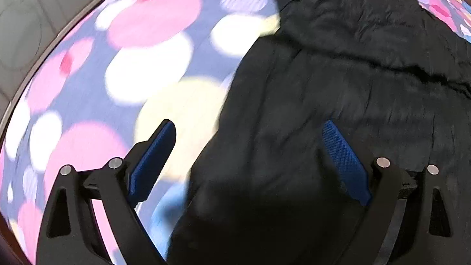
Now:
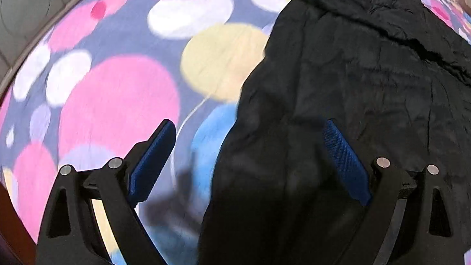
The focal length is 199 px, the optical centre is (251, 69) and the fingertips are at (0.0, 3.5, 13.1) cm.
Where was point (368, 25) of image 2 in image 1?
[355, 58]
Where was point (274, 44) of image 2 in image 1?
[226, 115]
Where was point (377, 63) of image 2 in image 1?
[364, 110]
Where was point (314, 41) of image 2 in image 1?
[280, 102]
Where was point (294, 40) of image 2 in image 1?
[255, 105]
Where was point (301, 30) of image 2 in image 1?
[264, 88]
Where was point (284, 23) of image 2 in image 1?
[243, 79]
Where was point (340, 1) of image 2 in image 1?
[320, 28]
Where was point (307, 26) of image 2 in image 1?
[272, 79]
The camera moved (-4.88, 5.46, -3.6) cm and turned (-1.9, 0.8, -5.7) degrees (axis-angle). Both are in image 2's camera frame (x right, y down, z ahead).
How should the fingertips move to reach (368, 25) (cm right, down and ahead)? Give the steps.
Same point in image 1: (355, 58)
Lens distortion: too large to triangulate
Depth by eye ≈ 23.9 cm
Right of the camera ≈ 16.5 cm
Down from the camera ≈ -6.1 cm
Offset = (right, down, depth) - fingertips = (16.5, -6.1, 23.9) - (0.0, 3.5, 13.1) = (16.5, -9.6, 10.8) cm
Between the fingers? no
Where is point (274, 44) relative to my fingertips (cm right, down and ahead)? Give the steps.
Same point in image 1: (226, 115)
Lens distortion: small
Without the rotation = (226, 115) rotated by (1.9, -0.8, 5.7) degrees = (219, 105)
Shift in y = 105 - 44 = 61 px
Pixels from centre = 105 - 69 = 36 px
Depth = (focal length × move down - pixels from centre × move ahead) / shift = (199 × 5.46 - 36 × (-3.6)) / 61 = (1086.54 - (-129.6)) / 61 = 1216.14 / 61 = 19.9 cm
Right of the camera = (x - centre x) × depth / focal length = (274 - 251) × 19.9 / 199 = 2.3 cm
Down from the camera = (y - centre y) × depth / focal length = (44 - 69) × 19.9 / 199 = -2.5 cm
Offset = (right, down, depth) - fingertips = (2.3, -2.5, 19.9) - (0.0, 3.5, 13.1) = (2.3, -6.0, 6.8) cm
Between the fingers? no
